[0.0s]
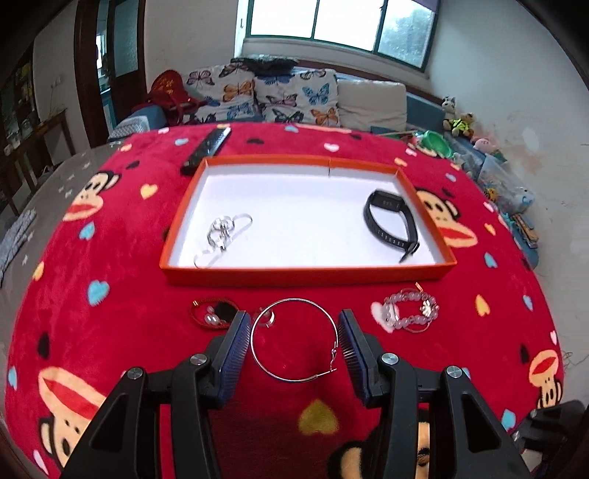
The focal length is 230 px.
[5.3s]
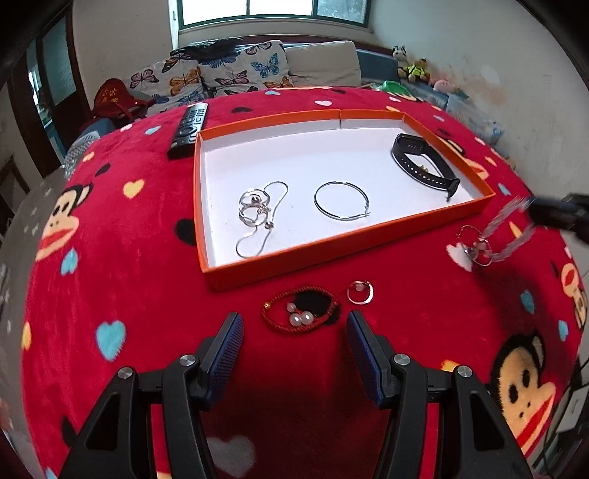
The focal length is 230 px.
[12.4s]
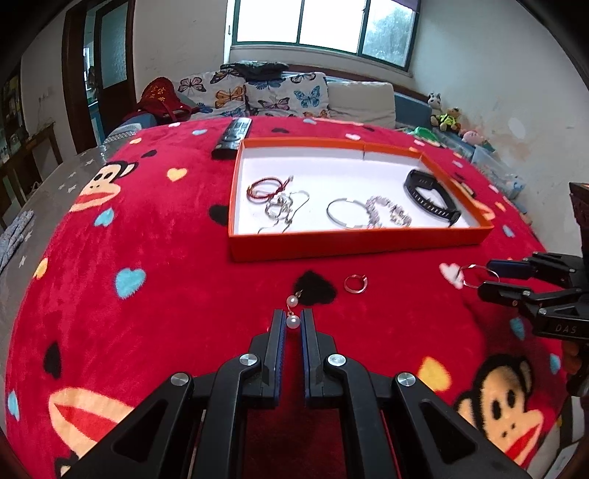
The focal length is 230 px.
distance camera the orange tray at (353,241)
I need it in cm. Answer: 17.9 cm
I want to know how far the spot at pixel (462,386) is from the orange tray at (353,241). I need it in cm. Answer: 15.1 cm
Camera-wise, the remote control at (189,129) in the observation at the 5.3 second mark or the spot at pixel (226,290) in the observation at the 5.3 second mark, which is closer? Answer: the spot at pixel (226,290) in the observation at the 5.3 second mark
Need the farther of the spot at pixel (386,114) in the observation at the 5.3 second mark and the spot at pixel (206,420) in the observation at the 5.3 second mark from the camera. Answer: the spot at pixel (386,114) in the observation at the 5.3 second mark
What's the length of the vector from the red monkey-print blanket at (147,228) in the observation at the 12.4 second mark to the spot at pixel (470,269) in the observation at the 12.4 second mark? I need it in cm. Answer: 34.4 cm
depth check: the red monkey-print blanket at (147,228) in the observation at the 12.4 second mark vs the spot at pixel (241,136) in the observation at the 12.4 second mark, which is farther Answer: the spot at pixel (241,136) in the observation at the 12.4 second mark
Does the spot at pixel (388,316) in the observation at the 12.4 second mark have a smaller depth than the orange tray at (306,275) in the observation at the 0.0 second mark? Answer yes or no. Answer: yes
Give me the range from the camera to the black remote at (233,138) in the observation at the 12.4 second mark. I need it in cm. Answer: 30.2 cm
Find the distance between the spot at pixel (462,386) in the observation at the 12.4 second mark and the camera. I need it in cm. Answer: 11.6 cm
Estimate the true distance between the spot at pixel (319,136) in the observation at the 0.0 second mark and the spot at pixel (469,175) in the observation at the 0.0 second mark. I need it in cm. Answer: 138.7 cm
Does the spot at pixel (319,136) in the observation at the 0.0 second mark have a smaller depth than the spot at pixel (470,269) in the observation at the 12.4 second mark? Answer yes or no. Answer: no
